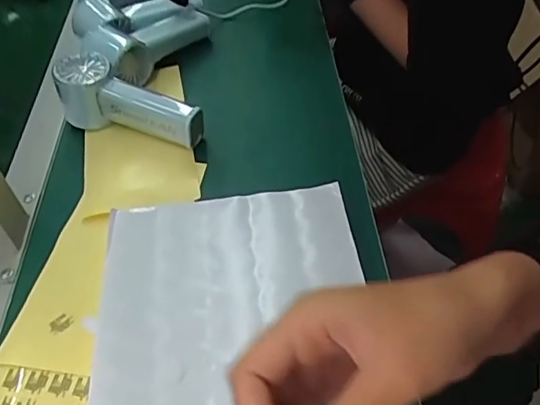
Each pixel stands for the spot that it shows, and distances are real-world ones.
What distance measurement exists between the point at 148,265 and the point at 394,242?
3.104 feet

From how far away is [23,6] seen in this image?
75.8 centimetres

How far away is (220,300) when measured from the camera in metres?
0.39

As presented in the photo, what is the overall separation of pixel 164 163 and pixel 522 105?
100.7 centimetres

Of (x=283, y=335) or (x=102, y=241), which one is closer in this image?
(x=283, y=335)

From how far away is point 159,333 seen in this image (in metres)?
0.38

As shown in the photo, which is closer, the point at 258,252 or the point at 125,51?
the point at 258,252

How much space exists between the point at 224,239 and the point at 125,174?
135 mm

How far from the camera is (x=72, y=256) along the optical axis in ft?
1.43

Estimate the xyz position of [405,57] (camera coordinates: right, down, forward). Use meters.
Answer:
(0.191, -0.203, 0.730)

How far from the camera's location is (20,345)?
38.2 cm

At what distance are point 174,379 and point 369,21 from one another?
1.636ft

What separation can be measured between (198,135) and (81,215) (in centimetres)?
13.1

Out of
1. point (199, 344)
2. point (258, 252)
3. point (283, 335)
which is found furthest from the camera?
point (258, 252)

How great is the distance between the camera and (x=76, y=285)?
0.41 m

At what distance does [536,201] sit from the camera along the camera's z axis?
1.39 m

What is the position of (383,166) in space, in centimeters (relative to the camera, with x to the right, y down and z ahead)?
(17.4, -5.5, 79.4)

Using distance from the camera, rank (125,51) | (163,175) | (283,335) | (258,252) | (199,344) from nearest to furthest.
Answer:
(283,335)
(199,344)
(258,252)
(163,175)
(125,51)

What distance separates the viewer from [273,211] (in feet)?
1.41

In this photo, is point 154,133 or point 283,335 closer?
point 283,335

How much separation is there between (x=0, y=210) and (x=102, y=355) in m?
0.15

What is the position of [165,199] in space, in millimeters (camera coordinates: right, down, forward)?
(-95, -3, 481)

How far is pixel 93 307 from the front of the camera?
0.40 meters
